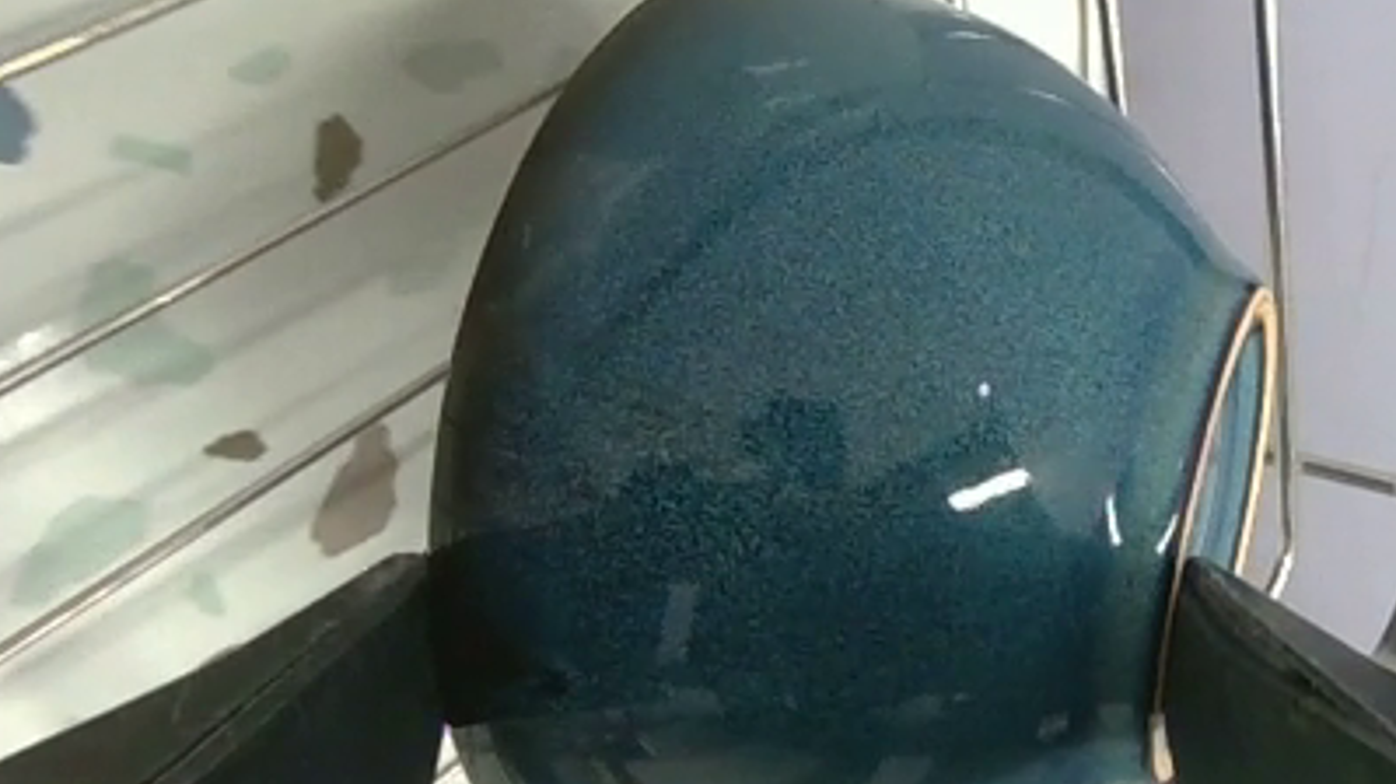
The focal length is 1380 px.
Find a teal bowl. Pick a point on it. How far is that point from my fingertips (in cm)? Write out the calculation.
Where the fingertips would meet: at (801, 589), depth ≈ 14.9 cm
Teal bowl: at (851, 421), depth ≈ 12.4 cm
Ahead = object depth − fingertip depth = 12.4 − 14.9 = -2.5 cm
Right of the fingertips ≈ 0.5 cm
Down from the fingertips ≈ -1.8 cm
Distance = √(ahead² + right² + down²) = √((-2.5)² + 0.5² + (-1.8)²) = 3.1 cm
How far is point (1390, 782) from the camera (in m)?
0.09
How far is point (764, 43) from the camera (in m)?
0.14
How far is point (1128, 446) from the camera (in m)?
0.13
